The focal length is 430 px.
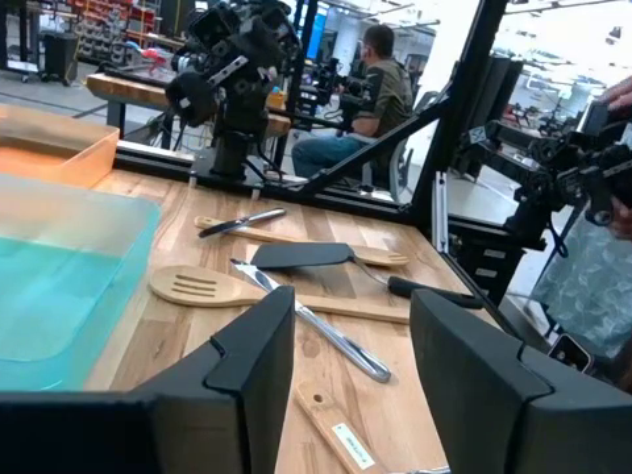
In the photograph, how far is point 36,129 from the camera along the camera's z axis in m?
0.715

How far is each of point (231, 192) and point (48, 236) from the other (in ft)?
0.953

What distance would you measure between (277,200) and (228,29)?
268 mm

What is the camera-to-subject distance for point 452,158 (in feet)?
2.479

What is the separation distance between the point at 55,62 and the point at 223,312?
4.246 metres

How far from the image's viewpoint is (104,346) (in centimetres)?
31.8

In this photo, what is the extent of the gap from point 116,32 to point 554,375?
4373mm

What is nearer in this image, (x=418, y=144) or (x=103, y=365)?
(x=103, y=365)

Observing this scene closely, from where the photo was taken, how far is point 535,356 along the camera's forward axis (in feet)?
0.229

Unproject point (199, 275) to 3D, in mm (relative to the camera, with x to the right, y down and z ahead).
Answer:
(-116, 39, 424)

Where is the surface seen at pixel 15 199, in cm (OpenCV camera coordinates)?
(-30.3, -3.8, 42.8)

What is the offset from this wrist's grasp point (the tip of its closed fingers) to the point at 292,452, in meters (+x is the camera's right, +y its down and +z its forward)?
(-0.025, 0.118, 0.161)

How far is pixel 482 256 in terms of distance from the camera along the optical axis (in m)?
0.793

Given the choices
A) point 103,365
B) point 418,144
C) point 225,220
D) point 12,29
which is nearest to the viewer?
point 103,365

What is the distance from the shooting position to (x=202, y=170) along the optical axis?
0.708 meters

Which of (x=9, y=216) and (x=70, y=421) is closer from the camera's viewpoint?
(x=70, y=421)

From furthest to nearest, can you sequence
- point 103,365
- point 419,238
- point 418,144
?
point 418,144, point 419,238, point 103,365

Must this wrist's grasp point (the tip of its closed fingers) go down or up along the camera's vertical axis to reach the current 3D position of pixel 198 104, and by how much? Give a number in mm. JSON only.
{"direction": "up", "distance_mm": 189}

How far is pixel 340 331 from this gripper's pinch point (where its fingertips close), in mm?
299

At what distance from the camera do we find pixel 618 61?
292.3 cm

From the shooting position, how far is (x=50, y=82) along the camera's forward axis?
12.764 ft

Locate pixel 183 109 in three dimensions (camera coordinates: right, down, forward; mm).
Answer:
(-170, -163, 549)

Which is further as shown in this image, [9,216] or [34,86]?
[34,86]

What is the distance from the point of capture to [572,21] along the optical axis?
294.8 cm

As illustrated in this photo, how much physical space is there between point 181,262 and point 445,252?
395 mm

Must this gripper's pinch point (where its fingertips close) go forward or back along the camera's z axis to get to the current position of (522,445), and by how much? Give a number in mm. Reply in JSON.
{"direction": "back", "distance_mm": 50}

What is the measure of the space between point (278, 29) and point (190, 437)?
0.556 meters
